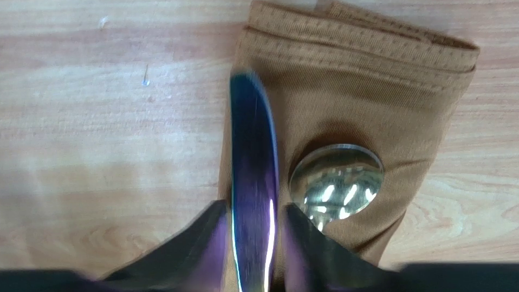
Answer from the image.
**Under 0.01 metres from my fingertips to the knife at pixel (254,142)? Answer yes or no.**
no

